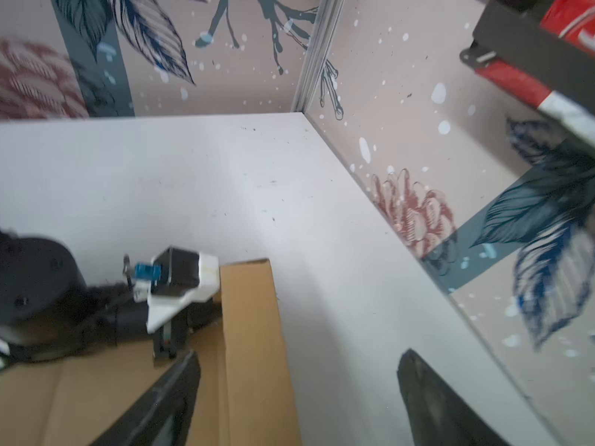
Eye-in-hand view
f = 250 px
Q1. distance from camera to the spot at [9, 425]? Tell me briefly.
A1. Around 0.245m.

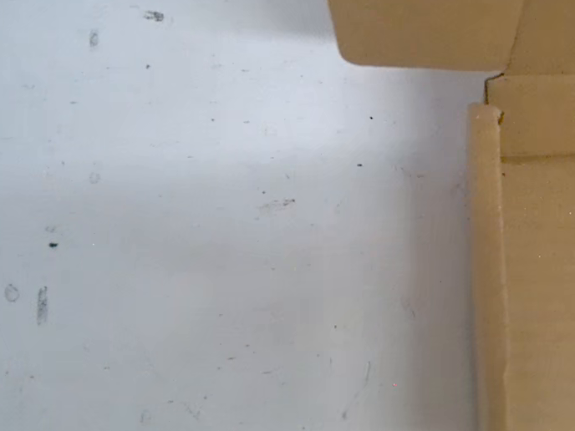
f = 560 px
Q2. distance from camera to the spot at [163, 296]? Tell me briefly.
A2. Around 0.208m.

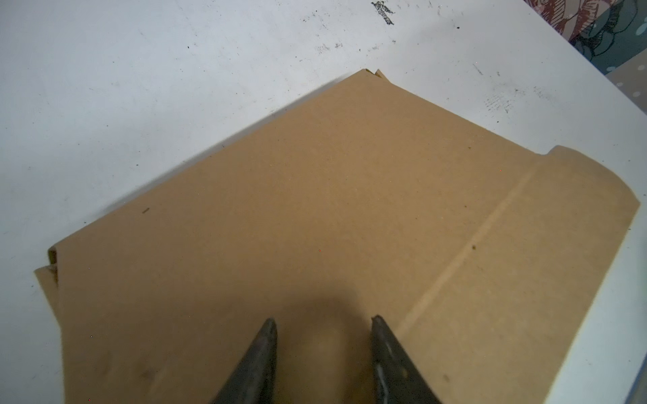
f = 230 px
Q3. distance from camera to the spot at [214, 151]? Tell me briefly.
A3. Around 0.224m.

